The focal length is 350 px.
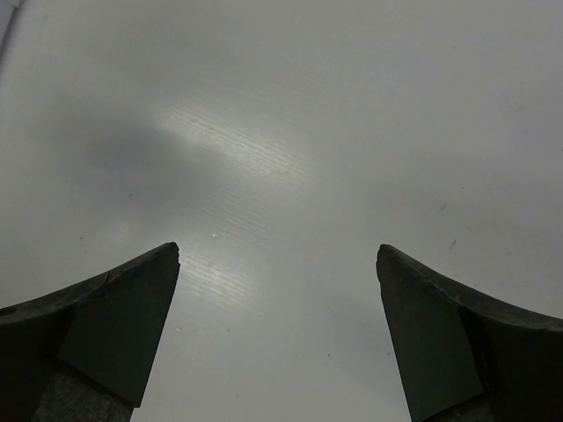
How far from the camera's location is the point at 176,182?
0.378 metres

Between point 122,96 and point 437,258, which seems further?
point 122,96

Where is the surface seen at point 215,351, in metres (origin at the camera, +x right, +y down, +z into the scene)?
(-0.076, 0.150, 0.363)

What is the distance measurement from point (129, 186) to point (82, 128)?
0.094 meters

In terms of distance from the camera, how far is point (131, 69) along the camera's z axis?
0.393 metres

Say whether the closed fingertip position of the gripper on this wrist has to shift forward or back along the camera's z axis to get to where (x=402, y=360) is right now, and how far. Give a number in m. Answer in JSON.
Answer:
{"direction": "back", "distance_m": 0.033}

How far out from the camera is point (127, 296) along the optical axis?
105mm

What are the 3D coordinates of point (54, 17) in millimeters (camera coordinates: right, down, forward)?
(-282, -232, 413)

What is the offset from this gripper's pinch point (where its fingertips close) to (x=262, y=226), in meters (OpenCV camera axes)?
(-0.021, -0.001, 0.211)

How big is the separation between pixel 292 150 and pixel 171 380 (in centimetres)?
27.8

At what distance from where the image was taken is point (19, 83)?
1.371 feet

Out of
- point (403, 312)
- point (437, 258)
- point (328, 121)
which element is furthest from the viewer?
point (328, 121)

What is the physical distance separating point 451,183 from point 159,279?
0.293 m

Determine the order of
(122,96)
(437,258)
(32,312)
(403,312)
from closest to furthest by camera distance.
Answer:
1. (32,312)
2. (403,312)
3. (437,258)
4. (122,96)

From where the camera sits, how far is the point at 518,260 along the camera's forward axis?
0.319 metres

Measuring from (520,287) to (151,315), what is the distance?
330 mm

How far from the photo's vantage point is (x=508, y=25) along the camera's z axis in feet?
1.073

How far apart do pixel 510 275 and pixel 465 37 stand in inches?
9.16

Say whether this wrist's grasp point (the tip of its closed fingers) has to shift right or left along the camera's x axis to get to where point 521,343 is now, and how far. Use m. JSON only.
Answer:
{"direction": "right", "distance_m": 0.043}

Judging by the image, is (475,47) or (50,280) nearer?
(475,47)

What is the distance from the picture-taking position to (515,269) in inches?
12.54

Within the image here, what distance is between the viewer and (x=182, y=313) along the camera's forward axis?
1.218 ft

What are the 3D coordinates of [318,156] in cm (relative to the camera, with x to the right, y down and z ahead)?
(3.1, -5.3, 35.3)

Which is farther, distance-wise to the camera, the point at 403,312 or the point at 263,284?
the point at 263,284

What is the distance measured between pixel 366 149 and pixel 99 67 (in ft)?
1.055

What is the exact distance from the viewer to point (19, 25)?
42.1 centimetres

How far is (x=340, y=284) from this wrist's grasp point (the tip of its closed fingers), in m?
0.211
